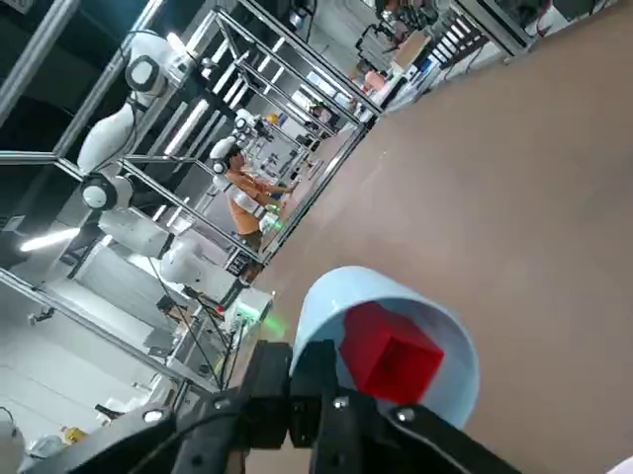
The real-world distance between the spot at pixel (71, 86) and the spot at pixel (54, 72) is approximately 0.31 metres.
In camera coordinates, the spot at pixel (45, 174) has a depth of 4.39 metres.
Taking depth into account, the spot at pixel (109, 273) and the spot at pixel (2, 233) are 1.23 metres apart.
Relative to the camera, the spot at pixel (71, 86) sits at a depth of 3.86 metres.
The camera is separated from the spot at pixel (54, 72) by 3.55 metres.
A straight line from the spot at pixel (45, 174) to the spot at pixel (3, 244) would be 0.98 metres long.
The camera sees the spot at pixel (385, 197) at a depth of 0.99 metres.
